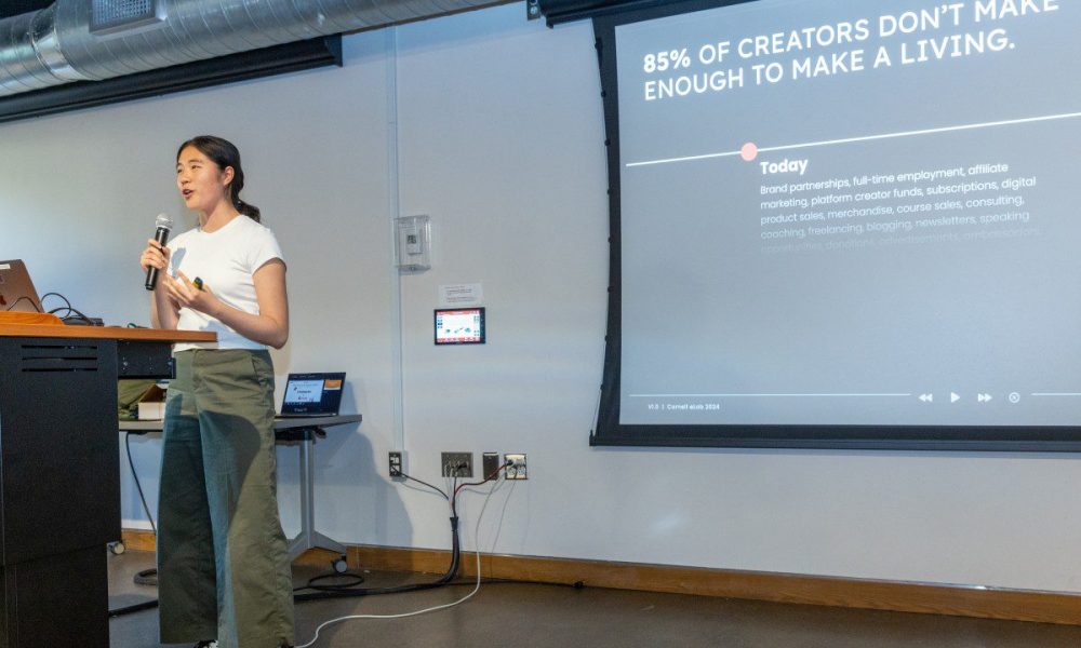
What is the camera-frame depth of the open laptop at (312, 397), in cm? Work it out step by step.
Edges: (282, 395), (343, 394)
True size parallel to the image plane ≈ 27.3 cm
Size in pixels = sqrt((343 - 282)^2 + (395 - 394)^2) = 61 px
Focal length ≈ 850 px
Depth = focal length * true size / size in pixels = 850 * 27.3 / 61 = 380.4 cm
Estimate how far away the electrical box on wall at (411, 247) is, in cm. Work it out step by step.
Edges: (413, 215), (414, 272)
True size parallel to the image plane ≈ 25.2 cm
Size in pixels = sqrt((414 - 413)^2 + (272 - 215)^2) = 57 px
Depth = focal length * true size / size in pixels = 850 * 25.2 / 57 = 375.8 cm
